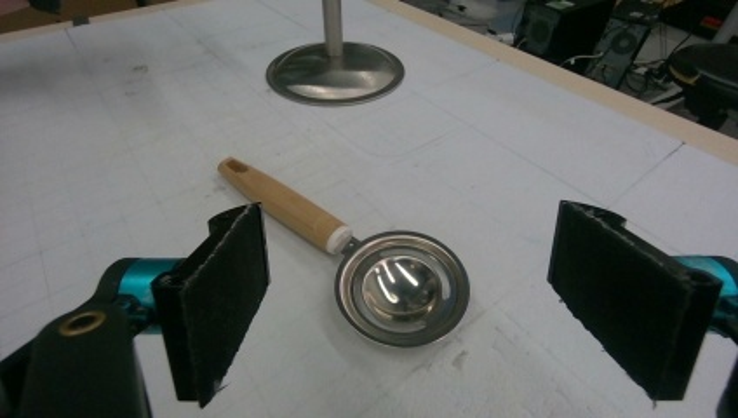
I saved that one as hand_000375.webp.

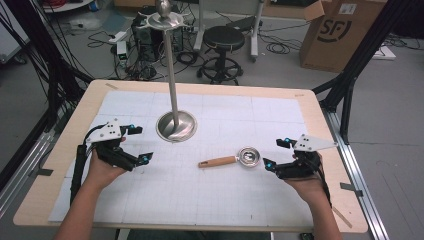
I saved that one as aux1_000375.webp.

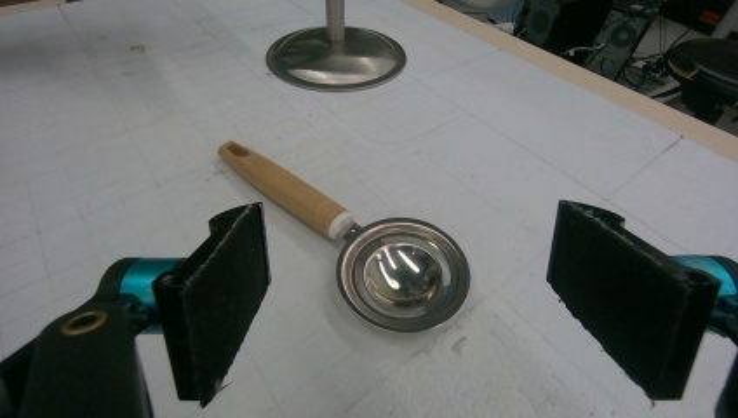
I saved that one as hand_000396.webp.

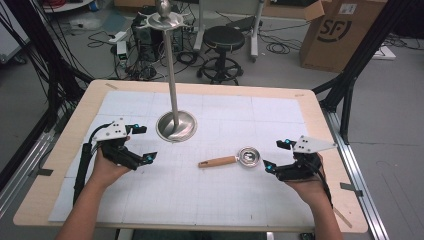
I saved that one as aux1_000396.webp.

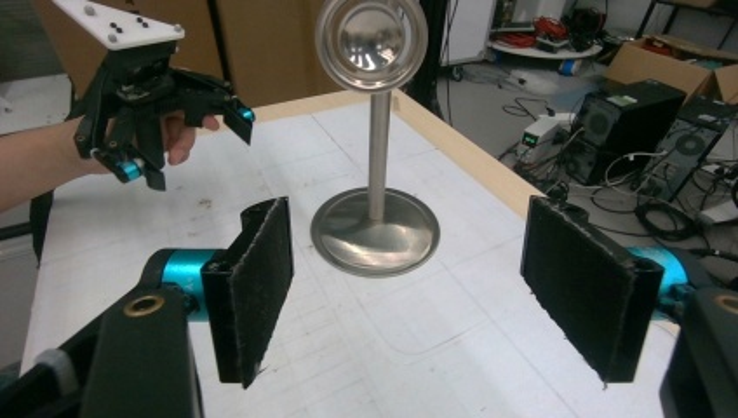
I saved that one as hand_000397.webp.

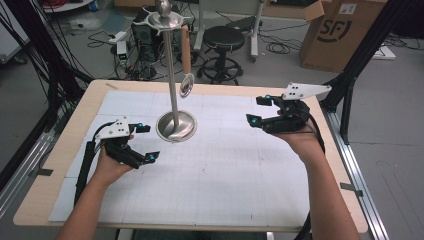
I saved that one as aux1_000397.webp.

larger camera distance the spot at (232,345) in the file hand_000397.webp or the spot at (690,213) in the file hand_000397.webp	spot at (690,213) in the file hand_000397.webp
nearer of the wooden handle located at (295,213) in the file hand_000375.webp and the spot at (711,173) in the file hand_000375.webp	wooden handle located at (295,213) in the file hand_000375.webp
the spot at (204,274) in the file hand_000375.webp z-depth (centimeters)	6.7
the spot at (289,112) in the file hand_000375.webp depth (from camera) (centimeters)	34.7
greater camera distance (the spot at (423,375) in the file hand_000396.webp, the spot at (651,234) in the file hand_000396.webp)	spot at (651,234) in the file hand_000396.webp
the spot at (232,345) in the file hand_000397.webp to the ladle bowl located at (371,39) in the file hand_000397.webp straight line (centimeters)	27.3
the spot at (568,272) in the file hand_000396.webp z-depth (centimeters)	9.4
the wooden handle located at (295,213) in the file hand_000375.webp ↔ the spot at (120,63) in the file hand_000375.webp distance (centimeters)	34.6
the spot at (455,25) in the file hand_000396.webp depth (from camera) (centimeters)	47.2
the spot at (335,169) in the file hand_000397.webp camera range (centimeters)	52.8
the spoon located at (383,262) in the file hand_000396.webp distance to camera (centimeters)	21.5
